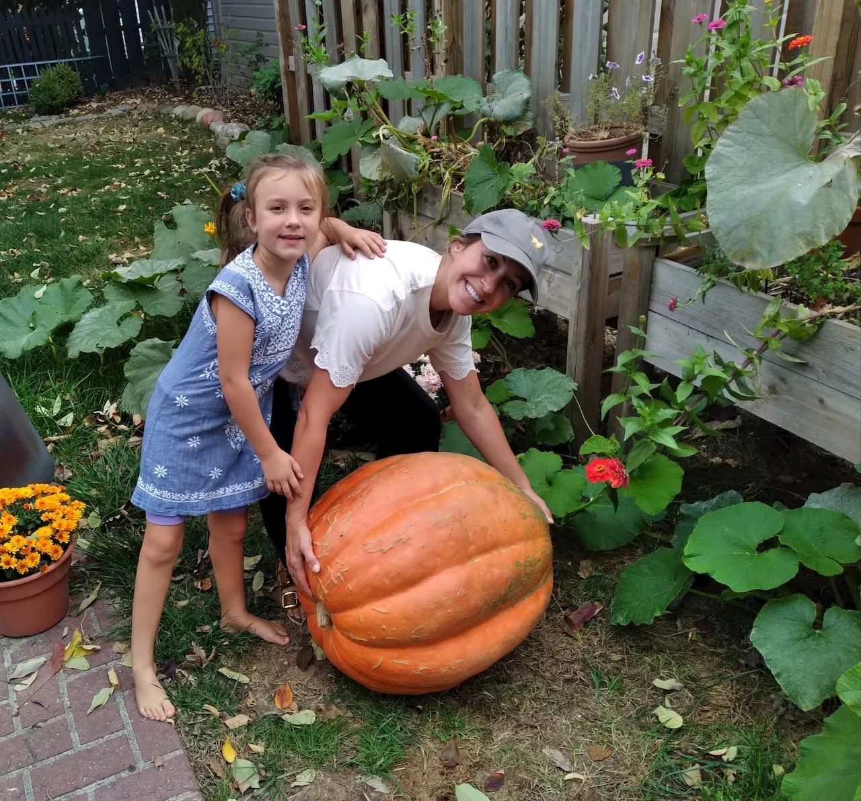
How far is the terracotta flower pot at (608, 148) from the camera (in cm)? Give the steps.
Opposite edges: (565, 147), (641, 141)
Actual size: about 30.4 cm
Size in pixels = sqrt((641 - 565)^2 + (147 - 141)^2) = 76 px
Focal length: about 770 px
Distance = focal length * actual size / size in pixels = 770 * 30.4 / 76 = 308.0 cm
